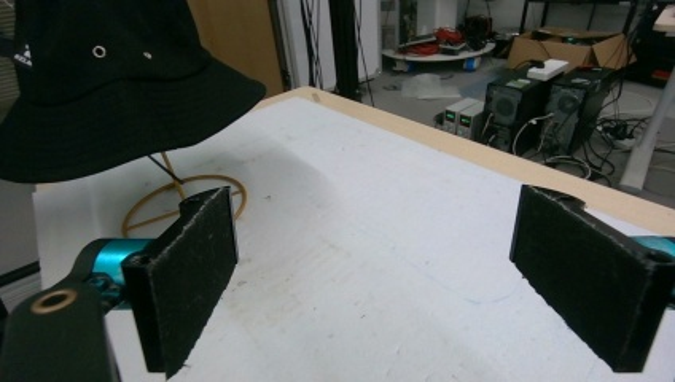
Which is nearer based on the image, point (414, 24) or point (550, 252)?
point (550, 252)

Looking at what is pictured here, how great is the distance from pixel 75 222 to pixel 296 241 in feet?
1.04

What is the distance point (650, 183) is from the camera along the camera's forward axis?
4.674 feet

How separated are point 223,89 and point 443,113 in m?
1.84

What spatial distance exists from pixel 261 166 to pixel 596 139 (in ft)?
6.43

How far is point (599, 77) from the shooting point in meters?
1.59

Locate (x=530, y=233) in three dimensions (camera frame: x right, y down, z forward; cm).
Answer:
(5.2, 1.2, 9.3)

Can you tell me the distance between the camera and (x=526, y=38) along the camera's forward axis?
252.3 cm

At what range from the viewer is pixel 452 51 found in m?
2.88

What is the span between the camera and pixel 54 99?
0.28 metres

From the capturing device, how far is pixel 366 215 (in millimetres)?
411

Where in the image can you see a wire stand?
(180,194)

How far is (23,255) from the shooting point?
1402 mm

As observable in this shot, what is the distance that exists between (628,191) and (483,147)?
1.21 metres

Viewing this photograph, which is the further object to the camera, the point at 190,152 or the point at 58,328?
the point at 190,152

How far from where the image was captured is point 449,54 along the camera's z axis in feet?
9.42

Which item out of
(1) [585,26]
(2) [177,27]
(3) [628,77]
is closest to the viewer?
(2) [177,27]

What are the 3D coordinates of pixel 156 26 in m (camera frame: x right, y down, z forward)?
(-0.164, -0.149, 0.312)
